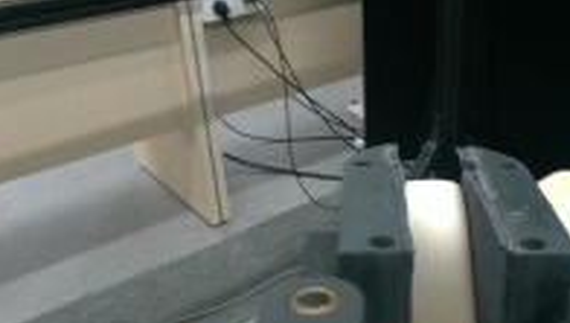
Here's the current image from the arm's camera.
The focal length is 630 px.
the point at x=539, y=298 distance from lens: 7.4 cm.
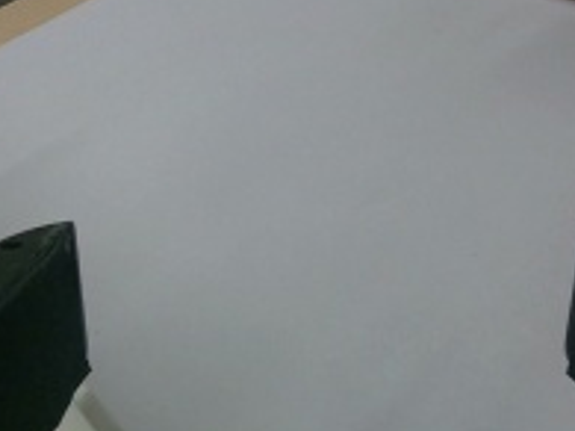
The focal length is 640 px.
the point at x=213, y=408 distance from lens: 20.2 cm.
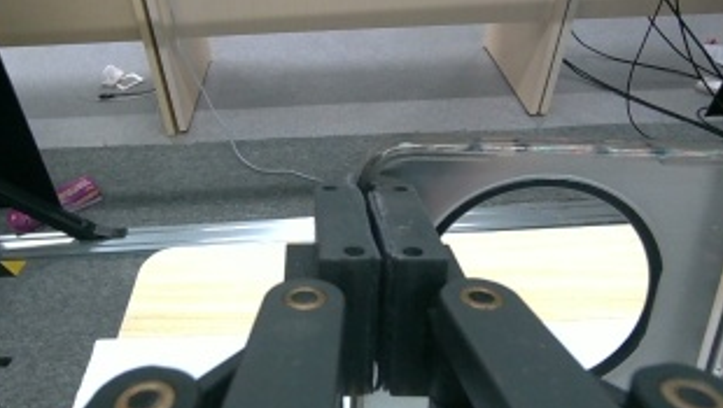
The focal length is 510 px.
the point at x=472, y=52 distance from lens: 211.3 cm.
